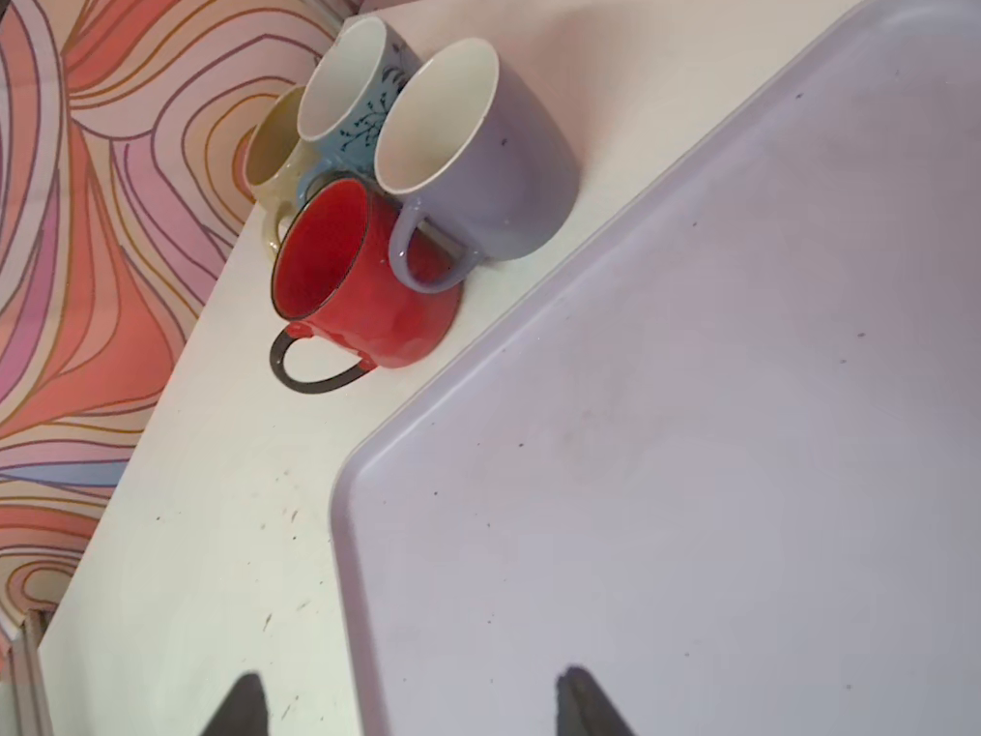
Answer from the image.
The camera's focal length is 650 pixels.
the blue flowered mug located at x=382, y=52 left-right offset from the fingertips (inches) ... left by 0.2
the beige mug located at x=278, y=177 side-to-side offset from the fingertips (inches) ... left by 3.1
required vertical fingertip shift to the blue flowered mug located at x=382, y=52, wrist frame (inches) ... up by 2.2
